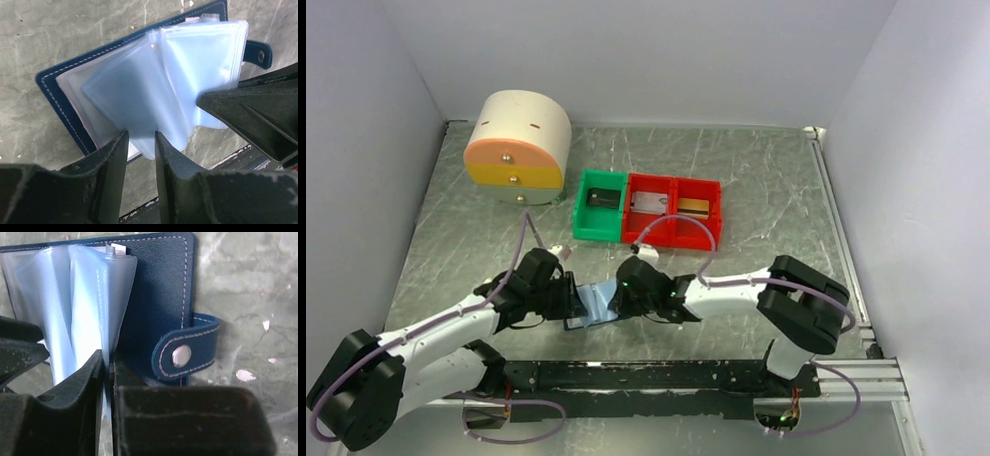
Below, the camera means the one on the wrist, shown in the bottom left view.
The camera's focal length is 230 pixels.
Compute the distance along the gripper's forward axis from the finger tips to the card holder @ column 159, row 287. Reply in plain English. Looks like 0.6 in.
Right or left: which way to slide the gripper toward the card holder @ column 159, row 287? Reply in plain English. That's right.
